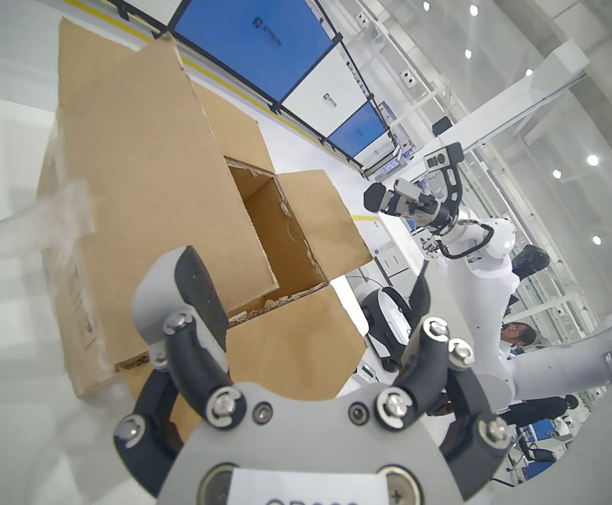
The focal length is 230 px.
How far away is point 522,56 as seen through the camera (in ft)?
12.02

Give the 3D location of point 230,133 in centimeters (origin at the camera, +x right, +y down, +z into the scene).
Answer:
(-13.2, -20.0, 37.4)

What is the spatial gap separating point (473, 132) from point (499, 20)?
218.0 cm

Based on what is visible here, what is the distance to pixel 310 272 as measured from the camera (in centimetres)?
41.8

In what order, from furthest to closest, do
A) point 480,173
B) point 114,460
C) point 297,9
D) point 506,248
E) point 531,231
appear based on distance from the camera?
point 480,173 → point 531,231 → point 297,9 → point 506,248 → point 114,460

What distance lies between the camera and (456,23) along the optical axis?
433.0 cm

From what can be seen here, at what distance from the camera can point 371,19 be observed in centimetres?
471.1

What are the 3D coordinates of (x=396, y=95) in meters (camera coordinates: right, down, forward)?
(2.113, -3.824, 5.391)

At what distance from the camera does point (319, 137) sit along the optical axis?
373.0cm

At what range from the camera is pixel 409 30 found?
5.05m

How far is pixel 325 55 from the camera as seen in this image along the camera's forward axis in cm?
247.0

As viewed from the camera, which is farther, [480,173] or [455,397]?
[480,173]

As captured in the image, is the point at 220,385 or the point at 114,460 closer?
the point at 220,385

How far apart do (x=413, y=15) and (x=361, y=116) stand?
394.3 centimetres

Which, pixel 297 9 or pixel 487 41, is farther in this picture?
pixel 487 41

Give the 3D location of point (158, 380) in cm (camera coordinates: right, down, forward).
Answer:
(-5.4, 4.6, 7.9)

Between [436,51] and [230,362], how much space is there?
23.982ft

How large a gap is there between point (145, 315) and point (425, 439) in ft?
0.31

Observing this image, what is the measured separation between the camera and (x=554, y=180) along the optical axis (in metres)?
4.46

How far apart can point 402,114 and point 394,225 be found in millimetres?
4976

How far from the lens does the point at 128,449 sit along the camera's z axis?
6.1 cm

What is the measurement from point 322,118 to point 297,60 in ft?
3.36

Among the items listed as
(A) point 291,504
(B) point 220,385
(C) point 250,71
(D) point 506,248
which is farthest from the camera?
(C) point 250,71
